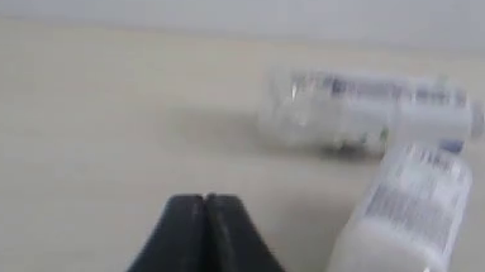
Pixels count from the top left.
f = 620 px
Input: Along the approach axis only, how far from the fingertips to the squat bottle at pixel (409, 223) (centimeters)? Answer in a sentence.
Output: The approach depth from the fingertips to the squat bottle at pixel (409, 223) is about 21 cm.
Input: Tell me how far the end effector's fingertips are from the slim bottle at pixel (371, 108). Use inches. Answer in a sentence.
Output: The separation between the fingertips and the slim bottle at pixel (371, 108) measures 16 in.
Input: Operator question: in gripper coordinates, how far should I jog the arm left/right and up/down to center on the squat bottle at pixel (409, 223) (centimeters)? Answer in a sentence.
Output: In the end effector's frame, pointing the fingers straight at the squat bottle at pixel (409, 223) calls for a shift of 12 cm right and 14 cm down.
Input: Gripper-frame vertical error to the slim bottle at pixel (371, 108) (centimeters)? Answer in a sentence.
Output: The up/down move of the end effector in its own frame that lines it up with the slim bottle at pixel (371, 108) is 13 cm down.
